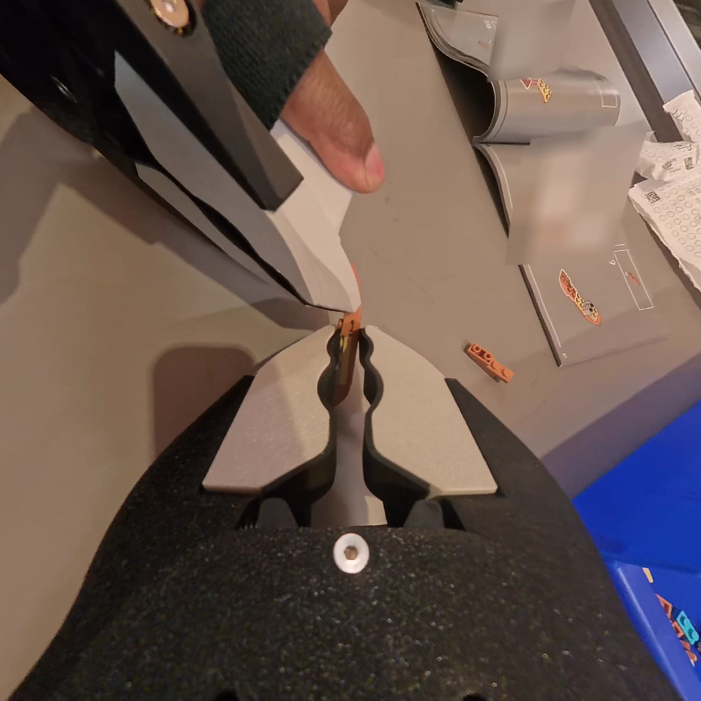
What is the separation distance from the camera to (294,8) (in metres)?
0.067

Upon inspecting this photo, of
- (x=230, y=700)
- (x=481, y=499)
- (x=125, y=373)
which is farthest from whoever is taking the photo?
(x=125, y=373)

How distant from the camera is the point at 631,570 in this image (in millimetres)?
126

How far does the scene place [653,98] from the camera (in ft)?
1.116

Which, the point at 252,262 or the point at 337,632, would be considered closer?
the point at 337,632

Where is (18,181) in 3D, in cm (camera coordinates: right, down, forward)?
(-17.2, -8.8, 15.2)

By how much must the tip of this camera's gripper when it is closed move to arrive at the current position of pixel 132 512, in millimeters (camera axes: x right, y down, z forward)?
(-43, 42, -86)

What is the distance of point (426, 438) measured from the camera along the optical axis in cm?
7.5

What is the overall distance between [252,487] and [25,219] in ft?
0.633

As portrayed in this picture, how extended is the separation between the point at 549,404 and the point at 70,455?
271 millimetres

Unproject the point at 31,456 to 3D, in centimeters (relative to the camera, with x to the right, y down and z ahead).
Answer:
(-13.8, 4.6, 12.7)

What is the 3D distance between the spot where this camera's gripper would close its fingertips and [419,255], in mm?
97

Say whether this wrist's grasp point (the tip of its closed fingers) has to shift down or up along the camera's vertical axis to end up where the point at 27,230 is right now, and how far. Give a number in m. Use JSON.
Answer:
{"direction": "up", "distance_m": 0.051}

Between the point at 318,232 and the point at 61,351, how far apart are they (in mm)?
141

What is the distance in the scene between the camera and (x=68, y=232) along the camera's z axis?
0.153 metres

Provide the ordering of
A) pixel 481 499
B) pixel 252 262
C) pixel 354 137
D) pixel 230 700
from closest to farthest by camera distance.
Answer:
1. pixel 230 700
2. pixel 481 499
3. pixel 354 137
4. pixel 252 262

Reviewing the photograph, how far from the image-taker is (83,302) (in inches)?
5.78

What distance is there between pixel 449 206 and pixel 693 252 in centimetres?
23.9

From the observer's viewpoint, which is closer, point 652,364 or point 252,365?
point 252,365

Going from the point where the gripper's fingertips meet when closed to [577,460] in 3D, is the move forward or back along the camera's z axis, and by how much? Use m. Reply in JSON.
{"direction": "forward", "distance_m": 0.052}

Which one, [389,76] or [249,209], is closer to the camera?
[249,209]

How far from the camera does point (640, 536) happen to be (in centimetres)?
13.2

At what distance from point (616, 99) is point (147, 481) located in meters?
0.401

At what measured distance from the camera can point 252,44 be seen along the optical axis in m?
0.068

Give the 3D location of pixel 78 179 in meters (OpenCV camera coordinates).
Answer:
(-0.148, -0.093, 0.160)

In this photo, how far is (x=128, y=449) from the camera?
5.38 inches

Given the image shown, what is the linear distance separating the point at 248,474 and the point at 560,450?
0.690 ft
